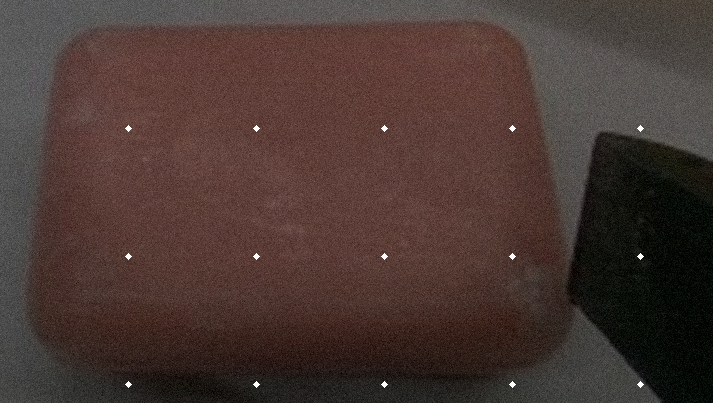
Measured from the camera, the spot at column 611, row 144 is 3.9 inches away.
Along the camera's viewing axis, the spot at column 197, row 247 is 4.2 inches out.
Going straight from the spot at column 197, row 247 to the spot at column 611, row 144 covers 2.1 inches.
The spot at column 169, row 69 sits 4.6 inches from the camera.
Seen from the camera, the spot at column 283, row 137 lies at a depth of 4.6 inches.
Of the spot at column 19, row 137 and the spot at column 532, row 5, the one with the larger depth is the spot at column 532, row 5.
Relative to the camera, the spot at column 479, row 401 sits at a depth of 5.2 inches.
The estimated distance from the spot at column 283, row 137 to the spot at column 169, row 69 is 0.8 inches.
